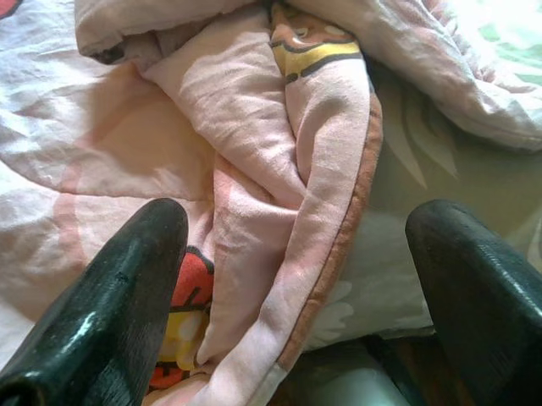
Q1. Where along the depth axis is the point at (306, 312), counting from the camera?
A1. It's about 5.4in away.

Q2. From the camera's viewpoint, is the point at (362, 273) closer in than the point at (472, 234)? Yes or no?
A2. No.

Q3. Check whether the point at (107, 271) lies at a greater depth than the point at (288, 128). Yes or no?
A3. No.

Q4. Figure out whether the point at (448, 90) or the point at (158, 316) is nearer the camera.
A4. The point at (158, 316) is nearer the lens.

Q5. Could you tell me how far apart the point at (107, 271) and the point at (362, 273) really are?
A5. I get 6.3in.

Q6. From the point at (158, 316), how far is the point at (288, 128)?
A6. ~4.3in

